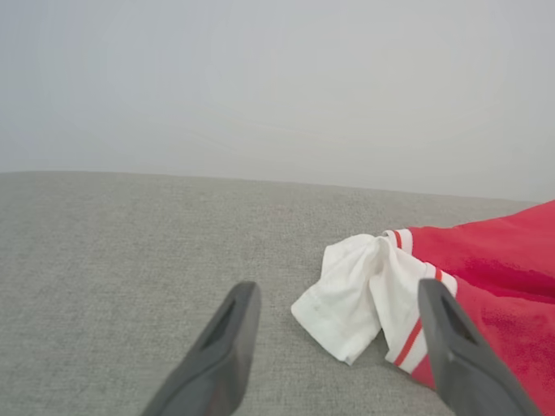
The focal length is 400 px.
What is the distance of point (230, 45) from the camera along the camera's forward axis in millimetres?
486

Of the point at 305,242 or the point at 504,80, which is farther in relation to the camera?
the point at 504,80

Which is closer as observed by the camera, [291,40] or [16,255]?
[16,255]

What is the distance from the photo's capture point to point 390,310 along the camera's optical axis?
0.660 ft

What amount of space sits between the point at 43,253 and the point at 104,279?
6.0cm

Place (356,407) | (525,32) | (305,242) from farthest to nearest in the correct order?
(525,32) > (305,242) > (356,407)

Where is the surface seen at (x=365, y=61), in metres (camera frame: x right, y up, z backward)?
(0.108, 0.182, -0.490)

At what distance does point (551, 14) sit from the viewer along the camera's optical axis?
0.449 metres

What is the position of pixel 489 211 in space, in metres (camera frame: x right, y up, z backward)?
(0.192, -0.003, -0.338)

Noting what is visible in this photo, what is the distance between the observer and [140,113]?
53.8 cm

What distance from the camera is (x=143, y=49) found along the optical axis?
493 mm

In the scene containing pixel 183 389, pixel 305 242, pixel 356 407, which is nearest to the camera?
pixel 183 389

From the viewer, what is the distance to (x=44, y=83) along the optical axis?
0.523 metres

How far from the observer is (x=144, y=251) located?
29.6 centimetres

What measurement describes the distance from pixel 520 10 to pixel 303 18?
10.45 inches

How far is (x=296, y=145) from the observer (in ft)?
1.815

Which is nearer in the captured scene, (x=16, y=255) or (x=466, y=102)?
(x=16, y=255)

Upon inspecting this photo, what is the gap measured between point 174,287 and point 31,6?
39.3 centimetres

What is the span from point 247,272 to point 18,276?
145mm

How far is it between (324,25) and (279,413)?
42.4cm

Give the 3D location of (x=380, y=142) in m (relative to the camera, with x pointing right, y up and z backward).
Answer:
(0.142, 0.092, -0.547)

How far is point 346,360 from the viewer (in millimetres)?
204

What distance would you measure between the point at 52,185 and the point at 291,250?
243mm
